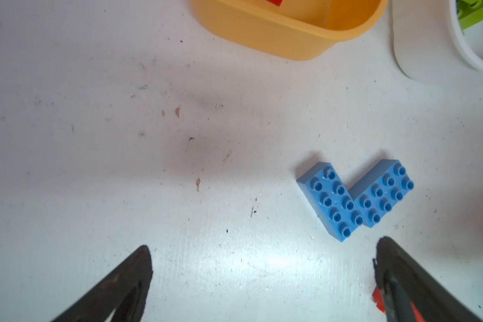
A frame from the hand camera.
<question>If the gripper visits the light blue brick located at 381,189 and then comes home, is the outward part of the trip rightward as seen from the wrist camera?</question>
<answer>Yes.</answer>
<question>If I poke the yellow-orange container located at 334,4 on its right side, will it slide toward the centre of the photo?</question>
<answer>Yes.</answer>
